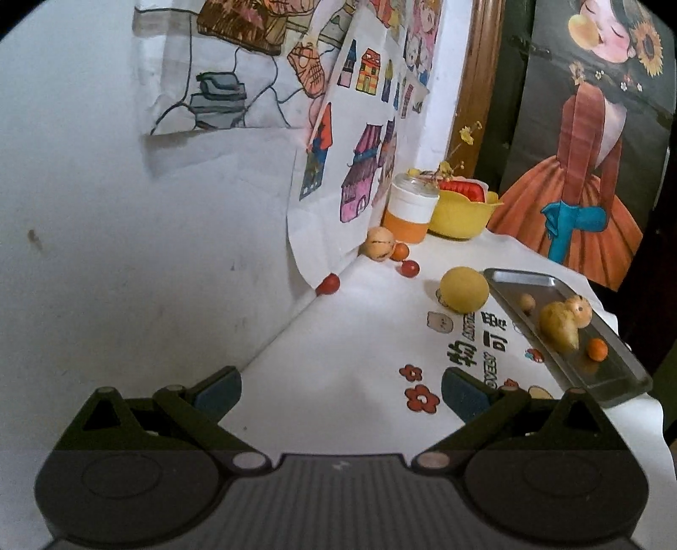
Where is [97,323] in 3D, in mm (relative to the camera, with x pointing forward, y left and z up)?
(105, 105, -13)

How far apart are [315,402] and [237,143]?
184 mm

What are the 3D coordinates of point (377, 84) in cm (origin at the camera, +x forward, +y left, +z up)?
(26.5, -3.6, 21.3)

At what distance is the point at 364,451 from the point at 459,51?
821 millimetres

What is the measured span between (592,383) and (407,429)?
271 millimetres

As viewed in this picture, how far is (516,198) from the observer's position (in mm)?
858

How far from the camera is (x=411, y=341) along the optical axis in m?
0.311

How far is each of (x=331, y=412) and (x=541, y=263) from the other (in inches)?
24.91

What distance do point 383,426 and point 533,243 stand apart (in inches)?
37.65

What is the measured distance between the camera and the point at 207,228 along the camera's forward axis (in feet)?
0.515

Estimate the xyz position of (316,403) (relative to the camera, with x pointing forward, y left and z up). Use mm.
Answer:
(224, 18, -82)

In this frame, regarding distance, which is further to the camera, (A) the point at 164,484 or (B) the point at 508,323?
(B) the point at 508,323

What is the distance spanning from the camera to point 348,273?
15.90 inches

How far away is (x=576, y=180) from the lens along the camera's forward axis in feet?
2.448

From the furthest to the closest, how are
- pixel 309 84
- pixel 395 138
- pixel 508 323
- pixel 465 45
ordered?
1. pixel 465 45
2. pixel 395 138
3. pixel 508 323
4. pixel 309 84

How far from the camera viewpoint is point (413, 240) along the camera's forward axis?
531 millimetres

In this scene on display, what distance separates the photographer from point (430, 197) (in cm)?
48.7

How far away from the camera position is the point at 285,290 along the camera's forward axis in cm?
27.7

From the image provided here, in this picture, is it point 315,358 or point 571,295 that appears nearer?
point 315,358

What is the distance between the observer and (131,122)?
8.6 centimetres

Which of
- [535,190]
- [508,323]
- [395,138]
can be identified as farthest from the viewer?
[535,190]

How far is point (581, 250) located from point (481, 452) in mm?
1127

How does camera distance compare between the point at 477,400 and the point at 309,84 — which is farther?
the point at 309,84
